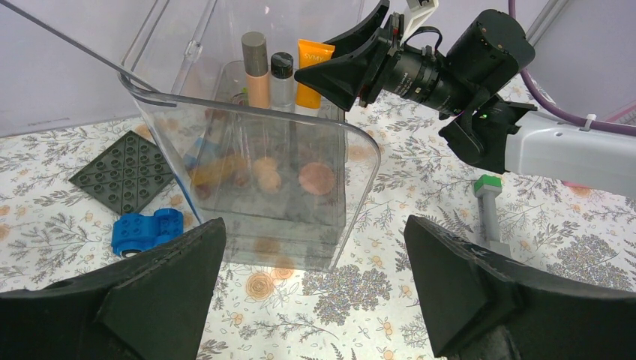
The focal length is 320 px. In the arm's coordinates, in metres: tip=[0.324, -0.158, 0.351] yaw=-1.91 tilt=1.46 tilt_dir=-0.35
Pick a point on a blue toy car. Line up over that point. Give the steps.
Blue toy car: at (142, 232)
Spot straight below the gripper: (293, 336)
Offset right in the image: about -0.220 m
Offset up in the image: about 0.124 m
Image right, in the arm's axes = (cos(yaw), sin(yaw)) = (cos(-1.91), sin(-1.91)) = (-0.333, -0.943)
Image up, in the arm's axes = (-sin(yaw), cos(yaw)) = (0.943, -0.333)
Move = offset right * image right + offset up * image up = -0.220 * (-0.333, -0.943) + 0.124 * (0.943, -0.333) = (0.190, 0.166) m
Goal = tip + move = (0.324, -0.158) + (0.190, 0.166) = (0.514, 0.008) m
Length of the move = sqrt(0.190^2 + 0.166^2) = 0.252 m
Lined up to begin with (within 0.02 m)? 0.252 >= 0.02, so no
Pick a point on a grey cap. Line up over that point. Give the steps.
Grey cap: at (253, 40)
Spot straight below the gripper: (293, 336)
Offset right in the image: about -0.070 m
Offset up in the image: about 0.295 m
Image right, in the arm's axes = (cos(yaw), sin(yaw)) = (cos(-1.91), sin(-1.91)) = (-0.333, -0.943)
Image up, in the arm's axes = (-sin(yaw), cos(yaw)) = (0.943, -0.333)
Move = offset right * image right + offset up * image up = -0.070 * (-0.333, -0.943) + 0.295 * (0.943, -0.333) = (0.301, -0.032) m
Goal = tip + move = (0.324, -0.158) + (0.301, -0.032) = (0.625, -0.190) m
Length of the move = sqrt(0.301^2 + (-0.032)^2) = 0.303 m
Lined up to begin with (within 0.02 m)? 0.303 >= 0.02, so no
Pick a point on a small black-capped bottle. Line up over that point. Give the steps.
Small black-capped bottle: at (281, 61)
Spot straight below the gripper: (293, 336)
Offset right in the image: about -0.035 m
Offset up in the image: about 0.293 m
Image right, in the arm's axes = (cos(yaw), sin(yaw)) = (cos(-1.91), sin(-1.91)) = (-0.333, -0.943)
Image up, in the arm's axes = (-sin(yaw), cos(yaw)) = (0.943, -0.333)
Move = offset right * image right + offset up * image up = -0.035 * (-0.333, -0.943) + 0.293 * (0.943, -0.333) = (0.288, -0.065) m
Goal = tip + move = (0.324, -0.158) + (0.288, -0.065) = (0.612, -0.223) m
Length of the move = sqrt(0.288^2 + (-0.065)^2) = 0.295 m
Lined up to begin with (within 0.02 m)? 0.295 >= 0.02, so no
